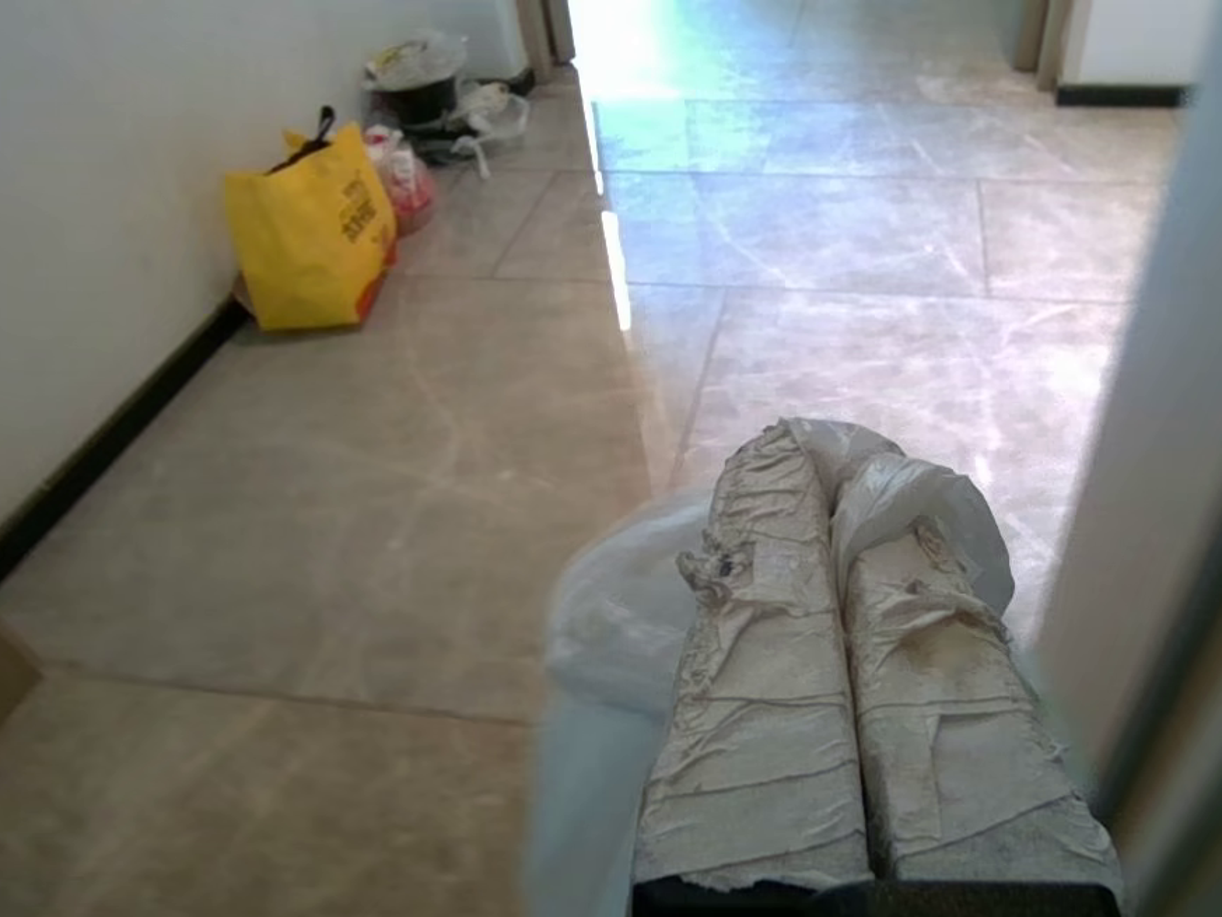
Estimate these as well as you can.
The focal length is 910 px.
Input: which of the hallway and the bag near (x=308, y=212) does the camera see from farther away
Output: The hallway
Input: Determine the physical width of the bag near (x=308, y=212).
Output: About 25 centimetres
